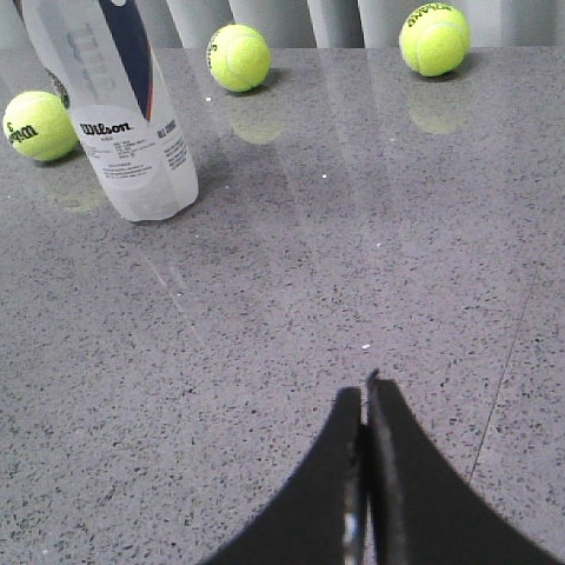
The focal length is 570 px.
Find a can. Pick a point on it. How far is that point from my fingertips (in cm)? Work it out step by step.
Where the fingertips would meet: at (369, 426), depth ≈ 11.7 cm
Can: at (120, 112), depth ≈ 39.4 cm
Ahead = object depth - fingertip depth = 39.4 - 11.7 = 27.7 cm
Right of the fingertips ≈ -16.7 cm
Down from the fingertips ≈ -13.9 cm
Straight-line distance = √(ahead² + right² + down²) = √(27.7² + (-16.7)² + (-13.9)²) = 35.2 cm
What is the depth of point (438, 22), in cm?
52.5
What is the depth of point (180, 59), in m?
0.767
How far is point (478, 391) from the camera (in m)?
0.287
